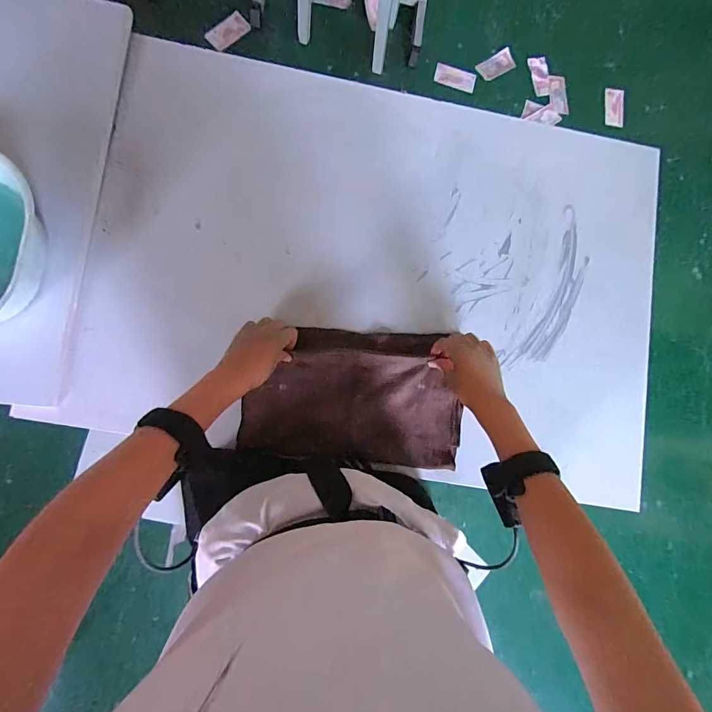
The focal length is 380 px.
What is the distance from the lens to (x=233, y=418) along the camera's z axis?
51.3 cm

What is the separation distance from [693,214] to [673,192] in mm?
107

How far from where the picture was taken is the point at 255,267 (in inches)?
22.06

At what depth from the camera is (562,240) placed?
1.962 feet

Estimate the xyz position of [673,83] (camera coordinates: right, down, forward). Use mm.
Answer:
(1222, -1048, 1419)

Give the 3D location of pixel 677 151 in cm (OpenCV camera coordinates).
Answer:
(118.8, -75.6, 136.3)

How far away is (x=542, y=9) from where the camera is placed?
1372 mm

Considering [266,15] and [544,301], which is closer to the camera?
[544,301]

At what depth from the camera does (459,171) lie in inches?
23.63

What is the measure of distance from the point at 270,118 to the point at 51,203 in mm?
335

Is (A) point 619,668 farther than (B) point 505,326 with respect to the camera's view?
No

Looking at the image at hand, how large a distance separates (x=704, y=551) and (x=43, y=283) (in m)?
2.009

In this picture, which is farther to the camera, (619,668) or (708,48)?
(708,48)

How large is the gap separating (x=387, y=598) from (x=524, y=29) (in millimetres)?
1833

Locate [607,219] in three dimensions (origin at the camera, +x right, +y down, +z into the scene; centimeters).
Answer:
(40.8, -22.1, 60.0)

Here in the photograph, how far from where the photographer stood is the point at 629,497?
554 mm

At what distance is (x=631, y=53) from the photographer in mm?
1440

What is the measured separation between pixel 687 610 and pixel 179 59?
84.17 inches

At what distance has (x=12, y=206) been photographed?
49.7cm

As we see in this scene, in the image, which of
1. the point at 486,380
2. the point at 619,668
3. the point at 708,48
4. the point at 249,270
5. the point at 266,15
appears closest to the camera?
the point at 619,668

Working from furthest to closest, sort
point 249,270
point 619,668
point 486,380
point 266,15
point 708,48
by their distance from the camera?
point 708,48 → point 266,15 → point 249,270 → point 486,380 → point 619,668

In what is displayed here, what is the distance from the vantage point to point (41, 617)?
0.214 metres

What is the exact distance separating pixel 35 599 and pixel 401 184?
0.609 m
